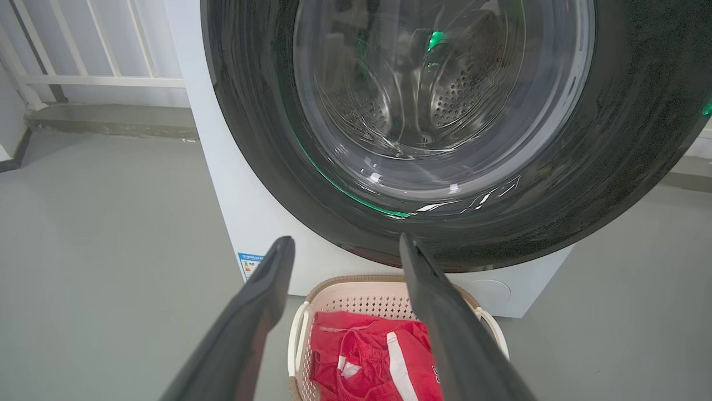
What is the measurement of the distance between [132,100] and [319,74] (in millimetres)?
1180

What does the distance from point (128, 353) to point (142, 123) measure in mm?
864

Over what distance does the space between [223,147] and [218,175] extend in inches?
1.94

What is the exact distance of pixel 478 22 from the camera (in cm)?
27.4

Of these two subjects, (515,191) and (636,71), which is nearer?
(636,71)

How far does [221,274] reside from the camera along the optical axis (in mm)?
593

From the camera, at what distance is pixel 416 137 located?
0.36 meters

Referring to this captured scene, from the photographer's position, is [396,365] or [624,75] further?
[396,365]

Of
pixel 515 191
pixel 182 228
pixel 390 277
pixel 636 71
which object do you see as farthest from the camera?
pixel 182 228

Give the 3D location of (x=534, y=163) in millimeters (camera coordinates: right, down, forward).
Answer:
(211, -38, 317)

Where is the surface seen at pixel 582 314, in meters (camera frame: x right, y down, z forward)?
(0.478, 0.251, 0.556)

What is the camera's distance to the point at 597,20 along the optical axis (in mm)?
235

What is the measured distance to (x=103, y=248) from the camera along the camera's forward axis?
617 mm

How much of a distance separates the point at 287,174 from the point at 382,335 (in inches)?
11.38

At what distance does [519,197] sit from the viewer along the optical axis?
338 mm

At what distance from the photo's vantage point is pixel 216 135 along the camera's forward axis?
0.36 m

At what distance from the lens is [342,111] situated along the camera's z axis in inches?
13.86

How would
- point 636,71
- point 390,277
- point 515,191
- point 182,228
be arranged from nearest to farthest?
point 636,71 < point 515,191 < point 390,277 < point 182,228

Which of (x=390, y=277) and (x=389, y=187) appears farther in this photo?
(x=390, y=277)

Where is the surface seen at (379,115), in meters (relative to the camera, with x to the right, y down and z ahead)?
(0.030, -0.104, 0.351)

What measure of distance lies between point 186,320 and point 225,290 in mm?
84

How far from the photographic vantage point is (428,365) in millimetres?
369

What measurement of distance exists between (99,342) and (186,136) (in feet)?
2.38
